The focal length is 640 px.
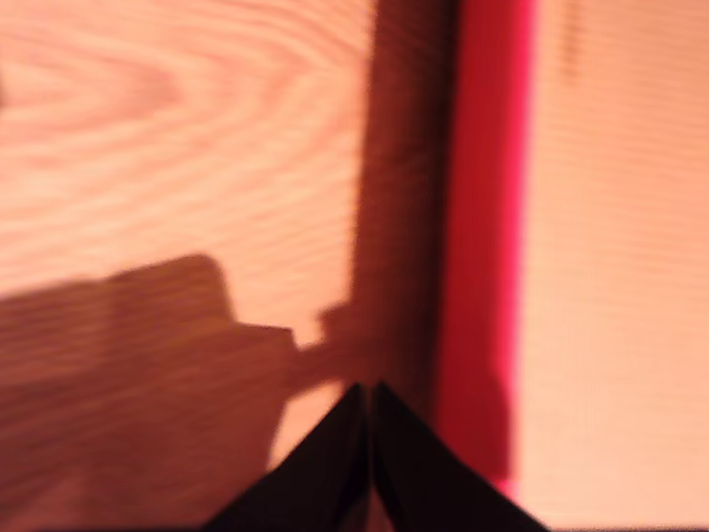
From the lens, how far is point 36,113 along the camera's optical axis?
131 millimetres

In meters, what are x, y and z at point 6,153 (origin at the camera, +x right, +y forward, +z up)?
(-0.068, 0.127, 0.022)

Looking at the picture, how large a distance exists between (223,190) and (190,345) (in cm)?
3.8

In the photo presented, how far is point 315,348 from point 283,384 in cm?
1.3

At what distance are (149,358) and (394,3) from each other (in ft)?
0.424

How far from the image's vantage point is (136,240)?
14.2 centimetres

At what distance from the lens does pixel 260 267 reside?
16.2cm

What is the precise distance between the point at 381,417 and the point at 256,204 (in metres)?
0.072

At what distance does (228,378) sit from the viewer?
154mm

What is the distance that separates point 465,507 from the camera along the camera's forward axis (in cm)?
8.4

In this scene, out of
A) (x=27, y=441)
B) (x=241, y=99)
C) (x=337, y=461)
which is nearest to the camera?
(x=337, y=461)

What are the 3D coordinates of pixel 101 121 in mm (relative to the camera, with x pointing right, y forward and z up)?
(-54, 140, 31)

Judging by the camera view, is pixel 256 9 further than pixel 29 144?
Yes

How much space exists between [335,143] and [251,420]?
0.078 meters

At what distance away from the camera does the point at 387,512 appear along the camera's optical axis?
107 mm

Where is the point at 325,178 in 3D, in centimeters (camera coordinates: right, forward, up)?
(-0.8, 17.7, 2.4)

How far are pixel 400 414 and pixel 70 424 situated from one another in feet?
0.221

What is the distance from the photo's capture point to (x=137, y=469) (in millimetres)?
138

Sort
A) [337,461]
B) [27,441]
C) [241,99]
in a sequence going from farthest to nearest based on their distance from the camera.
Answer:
[241,99]
[27,441]
[337,461]

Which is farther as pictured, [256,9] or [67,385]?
[256,9]

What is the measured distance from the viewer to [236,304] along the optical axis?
0.157 meters

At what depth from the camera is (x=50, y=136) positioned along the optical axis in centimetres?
13.3

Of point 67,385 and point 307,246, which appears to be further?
point 307,246
